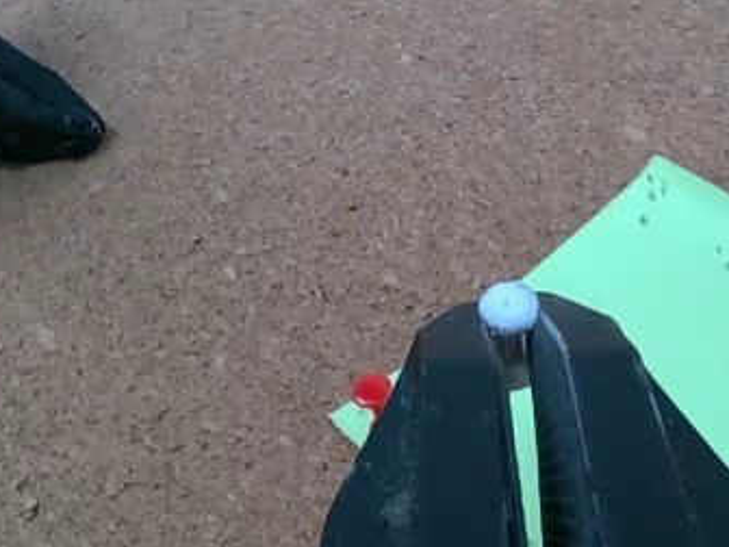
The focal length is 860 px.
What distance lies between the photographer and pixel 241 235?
19.2 cm

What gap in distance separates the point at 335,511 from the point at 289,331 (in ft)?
0.346

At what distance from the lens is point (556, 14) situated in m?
0.221

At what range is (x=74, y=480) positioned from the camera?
16.1cm

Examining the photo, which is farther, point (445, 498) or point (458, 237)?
point (458, 237)

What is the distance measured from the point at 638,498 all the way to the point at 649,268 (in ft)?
0.334

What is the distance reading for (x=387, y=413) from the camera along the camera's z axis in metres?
0.077

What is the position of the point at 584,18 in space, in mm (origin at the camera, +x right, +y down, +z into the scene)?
(57, -67, 216)

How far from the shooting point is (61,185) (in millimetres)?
219

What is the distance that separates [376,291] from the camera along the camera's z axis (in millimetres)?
173

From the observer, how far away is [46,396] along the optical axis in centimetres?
17.5

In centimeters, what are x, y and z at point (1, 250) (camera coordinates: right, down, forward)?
(-8.6, -0.6, 20.7)

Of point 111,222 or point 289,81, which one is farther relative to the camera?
point 289,81

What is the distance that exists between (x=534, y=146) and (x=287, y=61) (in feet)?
0.264

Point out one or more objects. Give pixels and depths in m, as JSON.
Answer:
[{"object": "small pale-headed pushpin", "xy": [506, 304], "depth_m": 0.091}]

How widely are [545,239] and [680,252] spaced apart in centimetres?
2.7

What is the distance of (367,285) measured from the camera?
0.175m

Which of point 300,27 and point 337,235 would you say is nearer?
point 337,235
